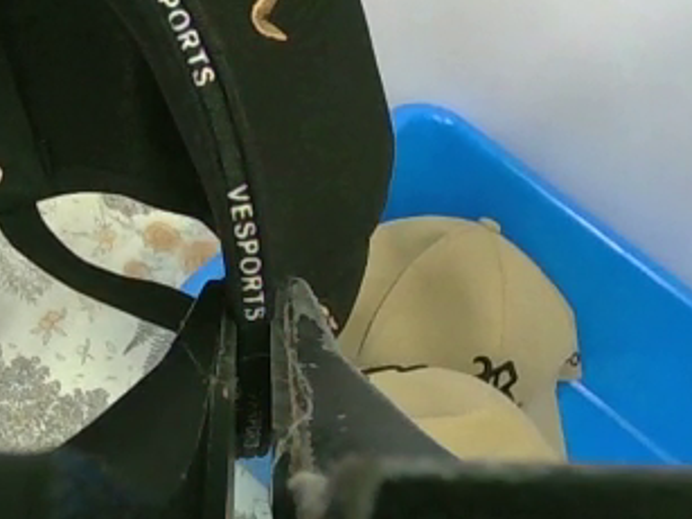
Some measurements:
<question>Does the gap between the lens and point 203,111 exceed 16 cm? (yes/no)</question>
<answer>no</answer>
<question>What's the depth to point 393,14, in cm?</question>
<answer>Around 64.9 cm.</answer>
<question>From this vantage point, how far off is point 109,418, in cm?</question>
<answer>It's roughly 8.5 cm from the lens.</answer>
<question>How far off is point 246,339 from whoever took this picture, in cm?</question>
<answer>Point 246,339 sits about 11.5 cm away.</answer>
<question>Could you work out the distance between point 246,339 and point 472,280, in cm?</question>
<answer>Close to 52.2 cm.</answer>
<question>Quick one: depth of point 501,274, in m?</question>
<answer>Approximately 0.635 m.</answer>
